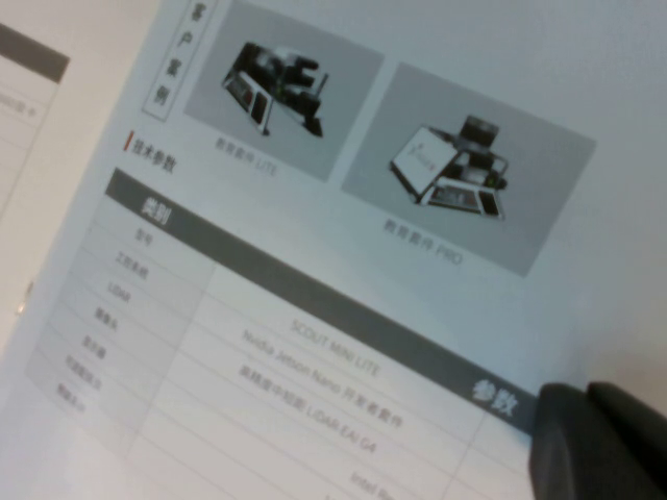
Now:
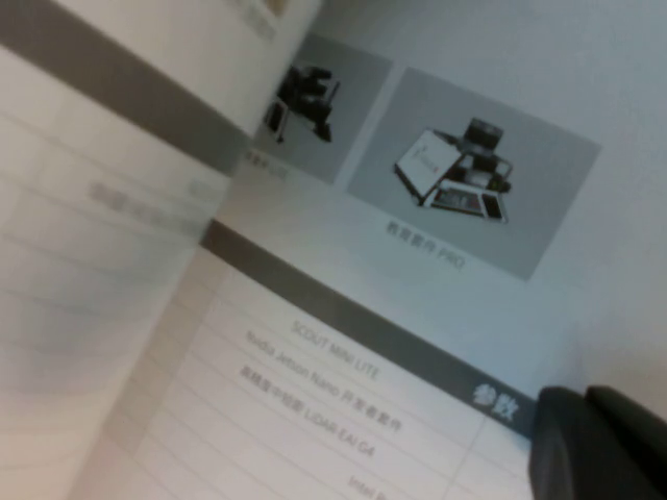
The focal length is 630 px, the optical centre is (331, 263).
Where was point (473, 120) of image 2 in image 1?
[469, 117]
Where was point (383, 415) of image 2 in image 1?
[383, 411]
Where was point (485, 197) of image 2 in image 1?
[481, 194]
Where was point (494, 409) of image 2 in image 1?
[493, 405]
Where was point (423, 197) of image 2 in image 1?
[420, 195]
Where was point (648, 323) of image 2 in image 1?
[645, 320]
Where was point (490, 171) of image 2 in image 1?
[486, 168]
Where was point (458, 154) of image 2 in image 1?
[454, 152]
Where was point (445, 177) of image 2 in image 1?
[442, 175]
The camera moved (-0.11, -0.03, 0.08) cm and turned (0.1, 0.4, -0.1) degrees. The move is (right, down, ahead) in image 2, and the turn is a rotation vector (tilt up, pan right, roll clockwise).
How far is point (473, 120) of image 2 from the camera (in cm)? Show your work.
Same point in image 1: (469, 117)
Lens distortion: small
Without the rotation = (469, 117) rotated by (-0.1, -0.4, 0.1) degrees = (465, 119)
Disparity in x = 465 − 473 = -8 px, too small to triangulate
Depth ≈ 12.9 cm
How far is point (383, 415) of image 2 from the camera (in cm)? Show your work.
Same point in image 1: (383, 411)
Lens distortion: small
Without the rotation = (383, 411) rotated by (-0.1, -0.4, 0.1) degrees = (378, 412)
Disparity in x = 378 − 383 = -5 px, too small to triangulate
Depth ≈ 13.1 cm
